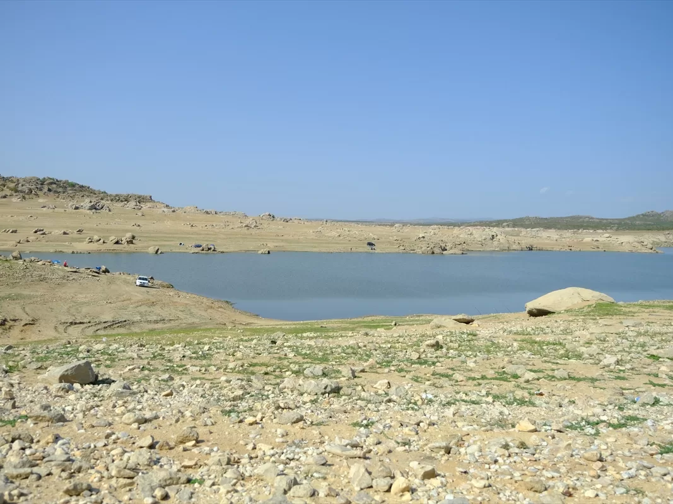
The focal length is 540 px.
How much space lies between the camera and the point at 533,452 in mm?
8496

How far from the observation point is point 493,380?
1331 centimetres

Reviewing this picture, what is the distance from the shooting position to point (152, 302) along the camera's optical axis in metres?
34.4

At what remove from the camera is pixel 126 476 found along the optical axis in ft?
22.7

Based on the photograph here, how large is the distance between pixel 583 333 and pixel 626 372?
637cm

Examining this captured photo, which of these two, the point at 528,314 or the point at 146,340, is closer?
the point at 146,340

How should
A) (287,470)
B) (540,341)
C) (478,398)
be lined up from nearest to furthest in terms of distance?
(287,470) → (478,398) → (540,341)

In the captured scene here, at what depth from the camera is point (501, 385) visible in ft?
42.0

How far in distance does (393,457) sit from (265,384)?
15.2ft

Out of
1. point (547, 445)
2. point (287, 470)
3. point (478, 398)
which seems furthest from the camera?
point (478, 398)

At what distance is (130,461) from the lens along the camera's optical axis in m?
7.28

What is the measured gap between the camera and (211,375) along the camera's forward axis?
505 inches

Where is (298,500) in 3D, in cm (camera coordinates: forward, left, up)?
(659, 46, -303)

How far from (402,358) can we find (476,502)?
8.87 m

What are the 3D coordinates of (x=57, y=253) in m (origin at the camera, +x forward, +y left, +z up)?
(70.89, 36.60, -0.22)

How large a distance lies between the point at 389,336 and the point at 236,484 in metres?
14.2

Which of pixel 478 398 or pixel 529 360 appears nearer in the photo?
pixel 478 398

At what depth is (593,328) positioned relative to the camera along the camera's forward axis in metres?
21.8

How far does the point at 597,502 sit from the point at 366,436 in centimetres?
347

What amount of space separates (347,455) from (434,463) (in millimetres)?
1278

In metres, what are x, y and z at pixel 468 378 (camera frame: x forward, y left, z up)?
(13.43, -3.26, -3.13)

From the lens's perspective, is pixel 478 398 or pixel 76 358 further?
pixel 76 358

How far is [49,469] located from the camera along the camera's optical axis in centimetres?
687
